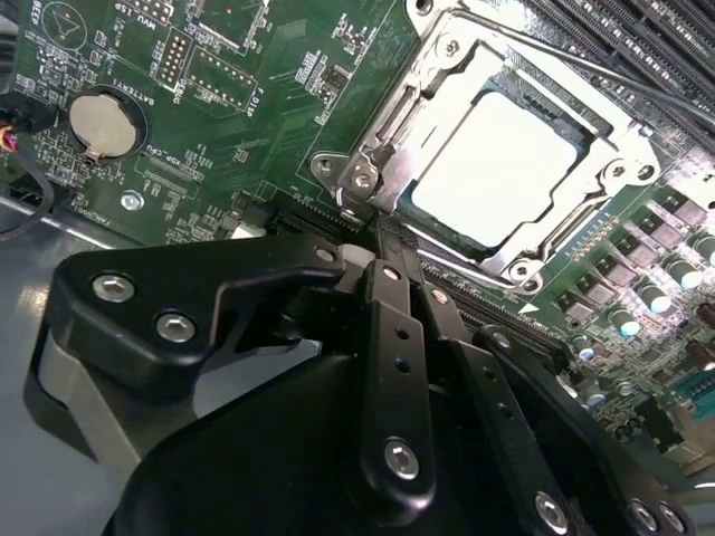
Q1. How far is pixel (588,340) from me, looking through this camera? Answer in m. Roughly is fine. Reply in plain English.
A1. The distance between the lens and pixel (588,340) is 0.20m.

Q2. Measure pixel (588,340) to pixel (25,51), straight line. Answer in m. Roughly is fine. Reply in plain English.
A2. The actual distance between pixel (588,340) and pixel (25,51) is close to 0.23m.

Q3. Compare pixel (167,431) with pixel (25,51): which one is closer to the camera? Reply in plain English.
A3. Between pixel (167,431) and pixel (25,51), the lens is nearest to pixel (167,431).

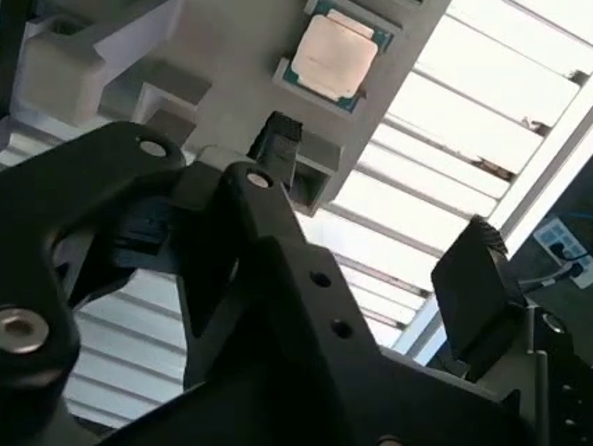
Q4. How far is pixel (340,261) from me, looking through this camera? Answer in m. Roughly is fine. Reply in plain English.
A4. The distance between the lens and pixel (340,261) is 0.43m.

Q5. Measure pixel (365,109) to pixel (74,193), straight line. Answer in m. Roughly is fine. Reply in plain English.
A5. The actual distance between pixel (365,109) and pixel (74,193) is close to 0.29m.

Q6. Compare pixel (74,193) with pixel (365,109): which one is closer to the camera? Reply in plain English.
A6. Between pixel (74,193) and pixel (365,109), the lens is nearest to pixel (74,193).

